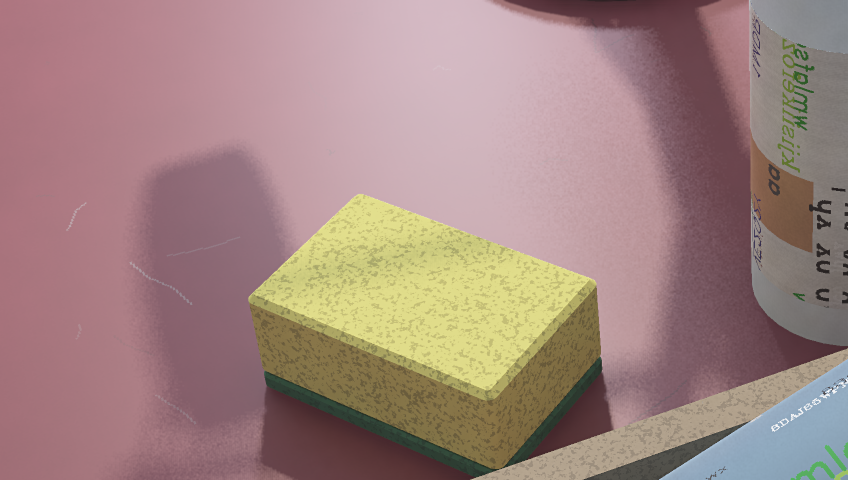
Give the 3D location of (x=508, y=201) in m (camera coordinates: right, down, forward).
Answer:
(0.028, -0.013, 0.725)

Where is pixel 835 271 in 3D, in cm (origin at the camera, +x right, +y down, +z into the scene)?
(12.1, 0.9, 63.7)

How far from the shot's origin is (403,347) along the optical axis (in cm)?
61.9

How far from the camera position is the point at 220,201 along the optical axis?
2.430 feet

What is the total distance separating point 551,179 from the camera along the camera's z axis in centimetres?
73.1

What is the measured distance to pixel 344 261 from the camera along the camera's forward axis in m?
0.65

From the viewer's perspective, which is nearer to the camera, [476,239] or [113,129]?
[476,239]

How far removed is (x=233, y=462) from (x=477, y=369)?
0.09 m

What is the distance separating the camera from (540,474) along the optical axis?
46.3 cm

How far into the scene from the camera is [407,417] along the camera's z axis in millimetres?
630

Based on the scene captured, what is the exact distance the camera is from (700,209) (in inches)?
27.99

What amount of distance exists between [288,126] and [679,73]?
141 mm

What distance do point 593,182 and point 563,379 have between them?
112 mm

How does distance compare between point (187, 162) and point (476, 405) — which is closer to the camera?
point (476, 405)

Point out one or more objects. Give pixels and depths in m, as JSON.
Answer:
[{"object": "sponge", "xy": [428, 335], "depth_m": 0.622}]

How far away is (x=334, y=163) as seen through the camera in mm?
750

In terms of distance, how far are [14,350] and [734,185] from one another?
0.24 meters

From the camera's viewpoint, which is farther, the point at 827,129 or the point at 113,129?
the point at 113,129
